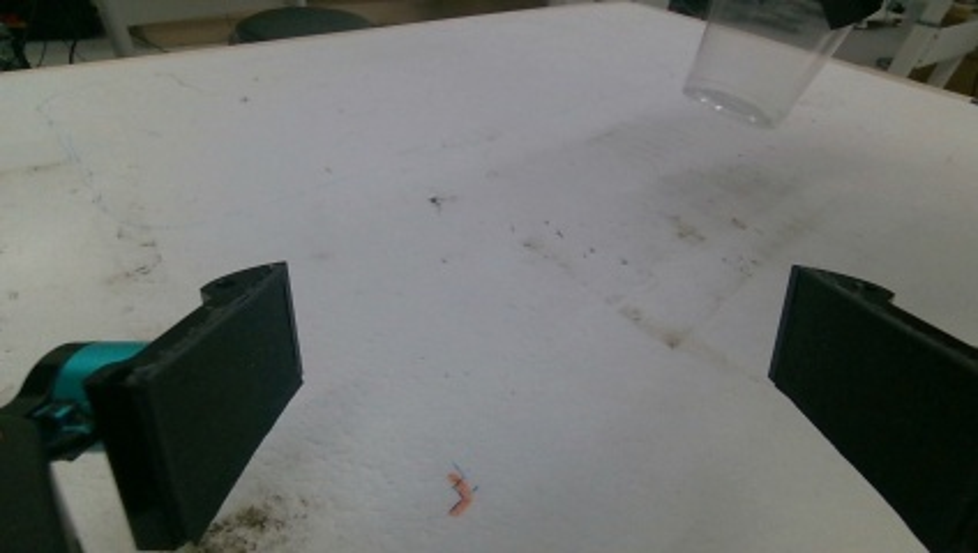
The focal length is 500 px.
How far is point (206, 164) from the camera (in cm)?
23.3
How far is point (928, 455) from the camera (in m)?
0.066
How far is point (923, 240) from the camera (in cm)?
24.6
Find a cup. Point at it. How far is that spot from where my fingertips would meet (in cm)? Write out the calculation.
Where the fingertips would meet: pixel (534, 304), depth ≈ 11.2 cm
Cup: pixel (769, 44), depth ≈ 20.4 cm
Ahead = object depth - fingertip depth = 20.4 - 11.2 = 9.2 cm
Right of the fingertips ≈ 10.5 cm
Down from the fingertips ≈ -10.1 cm
Total distance = √(ahead² + right² + down²) = √(9.2² + 10.5² + (-10.1)²) = 17.2 cm
